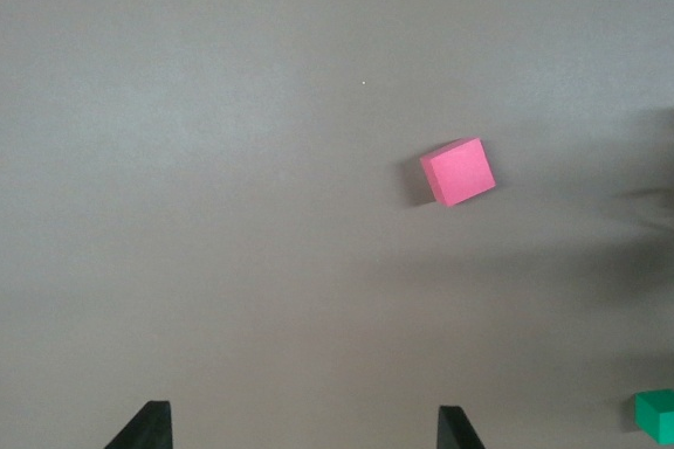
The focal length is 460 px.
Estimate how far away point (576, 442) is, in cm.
66.5
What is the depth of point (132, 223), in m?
0.593
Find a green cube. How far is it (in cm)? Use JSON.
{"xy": [666, 415], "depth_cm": 59.8}
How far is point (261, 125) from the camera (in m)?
0.561
